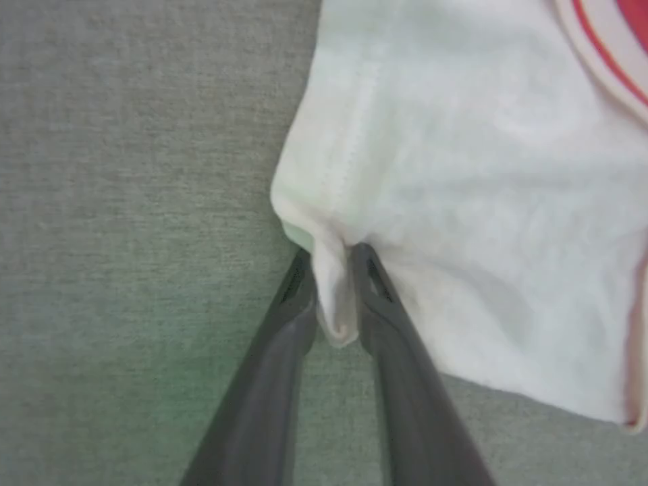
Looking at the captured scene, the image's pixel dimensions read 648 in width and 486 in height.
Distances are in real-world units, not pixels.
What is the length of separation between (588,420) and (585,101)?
4.17 inches

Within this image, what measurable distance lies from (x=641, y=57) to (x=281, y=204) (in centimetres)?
11.6

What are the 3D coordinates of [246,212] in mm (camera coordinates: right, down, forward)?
(-21, -9, 91)

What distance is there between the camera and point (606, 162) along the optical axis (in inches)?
3.70

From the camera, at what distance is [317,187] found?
0.090 m

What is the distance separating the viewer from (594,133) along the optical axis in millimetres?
94

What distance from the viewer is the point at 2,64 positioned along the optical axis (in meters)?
0.080

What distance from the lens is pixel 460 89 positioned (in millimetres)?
88

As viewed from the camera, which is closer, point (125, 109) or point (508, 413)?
point (125, 109)

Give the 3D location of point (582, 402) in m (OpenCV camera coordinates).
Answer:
(0.086, 0.053, 0.108)

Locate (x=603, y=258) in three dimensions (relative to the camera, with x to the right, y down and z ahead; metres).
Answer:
(0.088, 0.005, 0.101)

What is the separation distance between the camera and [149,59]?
0.083 metres

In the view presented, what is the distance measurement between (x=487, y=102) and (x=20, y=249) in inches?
5.34

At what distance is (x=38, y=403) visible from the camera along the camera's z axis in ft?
0.314

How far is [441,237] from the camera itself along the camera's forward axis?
9.4cm

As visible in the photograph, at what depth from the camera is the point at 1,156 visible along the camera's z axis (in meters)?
0.083

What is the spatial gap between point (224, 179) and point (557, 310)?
108 mm

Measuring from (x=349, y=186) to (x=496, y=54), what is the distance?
0.179 ft

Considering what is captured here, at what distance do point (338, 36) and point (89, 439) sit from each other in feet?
0.455

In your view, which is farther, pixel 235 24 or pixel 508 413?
pixel 508 413
